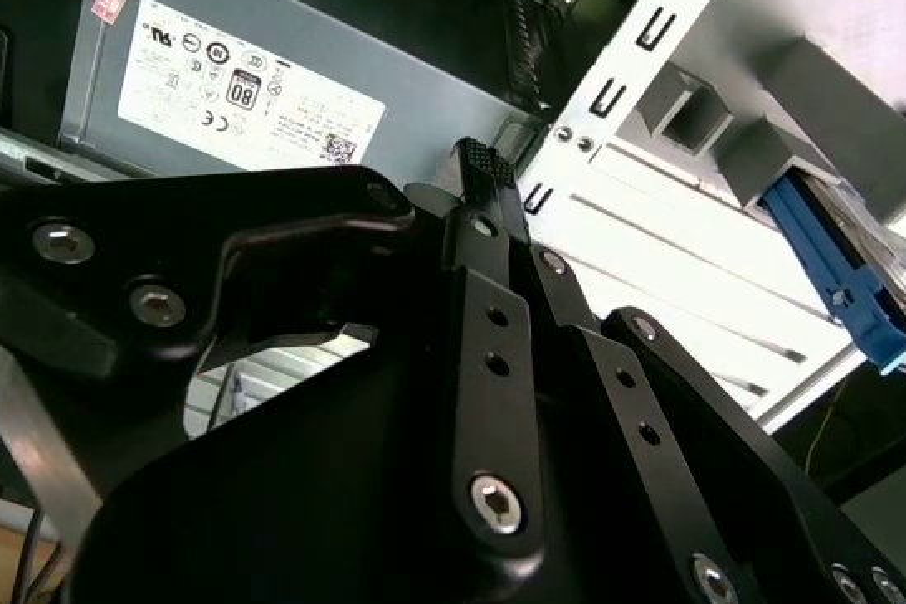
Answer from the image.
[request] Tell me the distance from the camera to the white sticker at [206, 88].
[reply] 203 mm
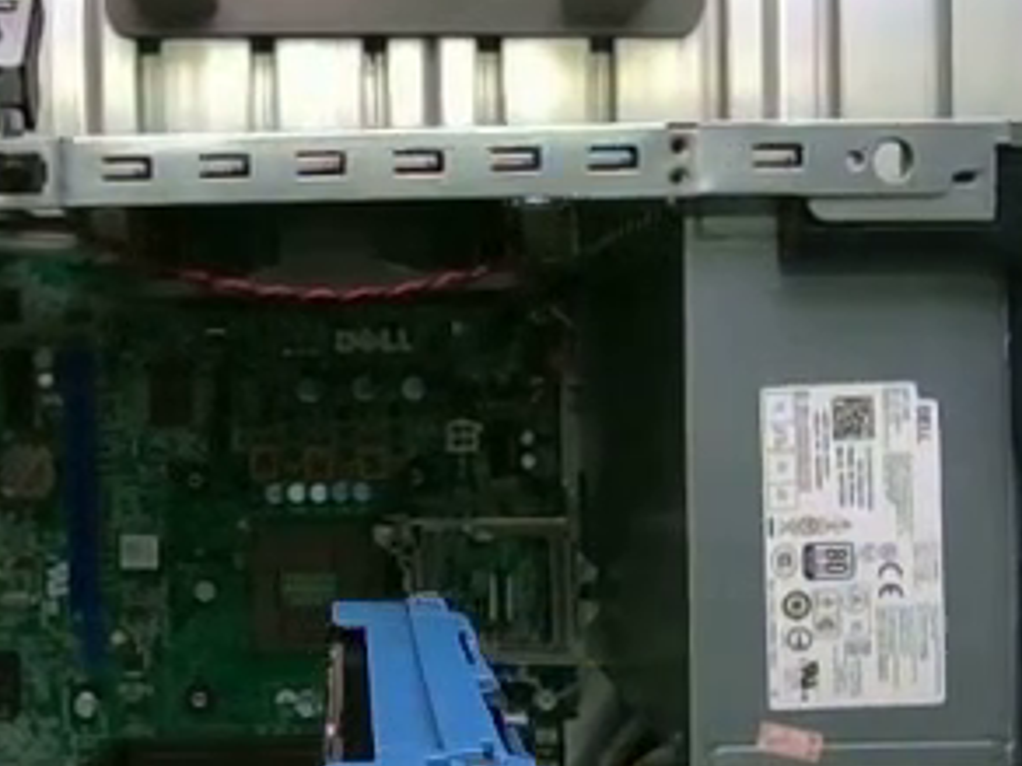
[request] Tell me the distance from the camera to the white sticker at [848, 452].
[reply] 328 mm
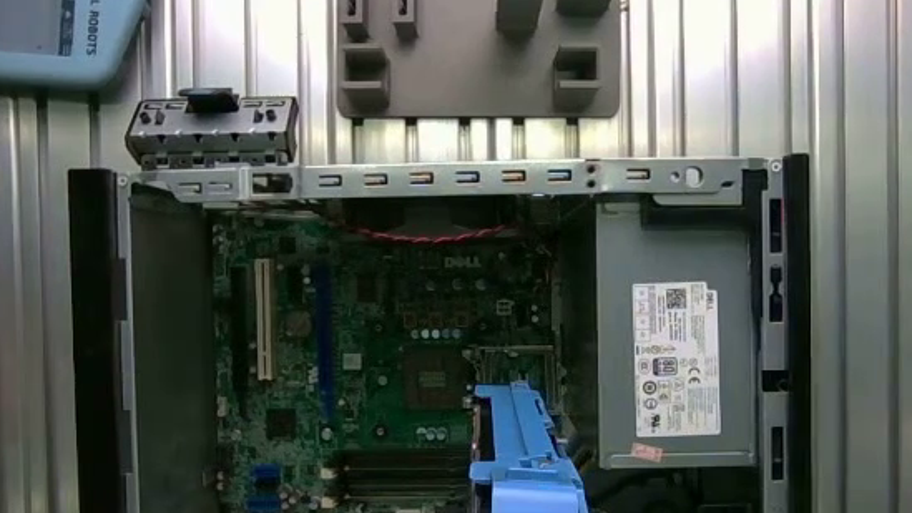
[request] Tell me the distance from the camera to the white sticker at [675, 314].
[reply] 329 mm
